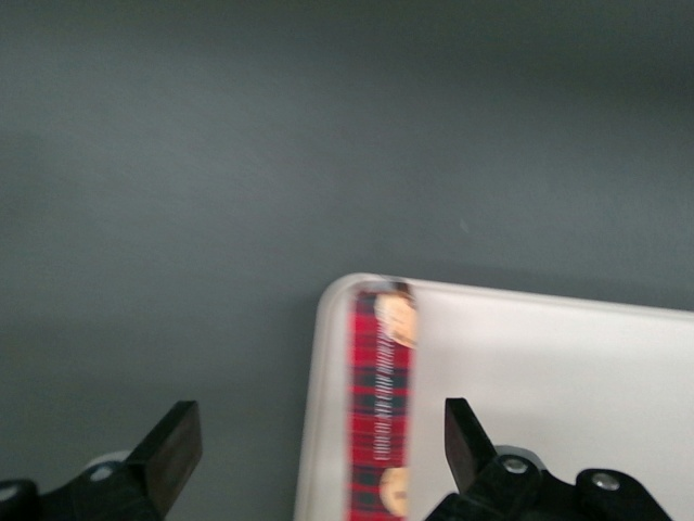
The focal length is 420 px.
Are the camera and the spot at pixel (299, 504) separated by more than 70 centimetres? No
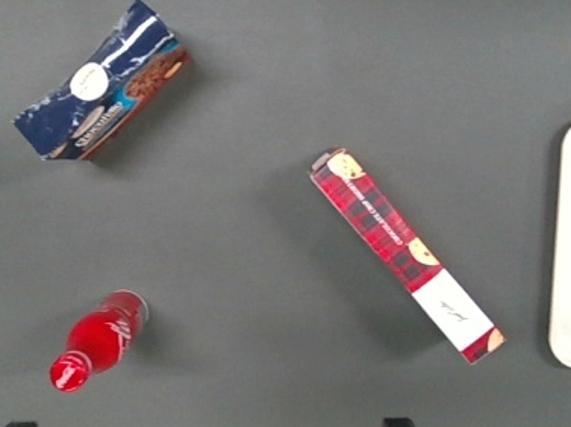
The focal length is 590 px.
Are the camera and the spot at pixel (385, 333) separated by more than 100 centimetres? No
